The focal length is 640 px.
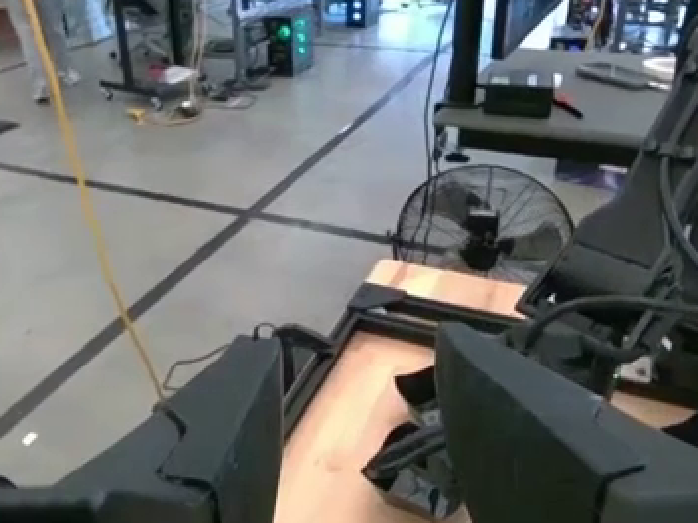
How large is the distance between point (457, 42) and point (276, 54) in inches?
167.36

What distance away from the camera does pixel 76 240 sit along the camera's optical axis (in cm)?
275.1

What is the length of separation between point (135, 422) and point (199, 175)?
1.81m

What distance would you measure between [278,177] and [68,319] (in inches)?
56.59

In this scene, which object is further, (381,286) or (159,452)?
(381,286)

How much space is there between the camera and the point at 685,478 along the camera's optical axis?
0.200 feet

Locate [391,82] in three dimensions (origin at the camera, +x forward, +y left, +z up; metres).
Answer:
(4.958, -0.320, 1.389)

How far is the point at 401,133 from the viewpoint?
12.892ft

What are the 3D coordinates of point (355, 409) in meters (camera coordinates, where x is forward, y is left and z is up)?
(0.691, -0.006, -0.156)

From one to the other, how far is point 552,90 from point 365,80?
404.6 cm

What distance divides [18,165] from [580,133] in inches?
129.92

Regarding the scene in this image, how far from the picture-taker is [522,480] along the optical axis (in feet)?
0.25

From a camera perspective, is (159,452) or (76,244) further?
(76,244)

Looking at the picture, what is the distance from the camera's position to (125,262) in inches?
102.08

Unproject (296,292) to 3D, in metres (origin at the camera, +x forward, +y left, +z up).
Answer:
(2.433, 0.204, -0.115)

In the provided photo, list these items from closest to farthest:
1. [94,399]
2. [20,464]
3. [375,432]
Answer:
[375,432] → [20,464] → [94,399]

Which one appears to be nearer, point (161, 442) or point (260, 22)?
point (161, 442)

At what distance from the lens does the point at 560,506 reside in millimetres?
69

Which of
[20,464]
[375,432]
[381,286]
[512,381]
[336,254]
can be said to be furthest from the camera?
[336,254]

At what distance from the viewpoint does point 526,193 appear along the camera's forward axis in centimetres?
197.6

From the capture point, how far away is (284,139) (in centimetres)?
385.2

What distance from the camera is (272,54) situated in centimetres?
508.8

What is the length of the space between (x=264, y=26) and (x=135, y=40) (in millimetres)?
1058
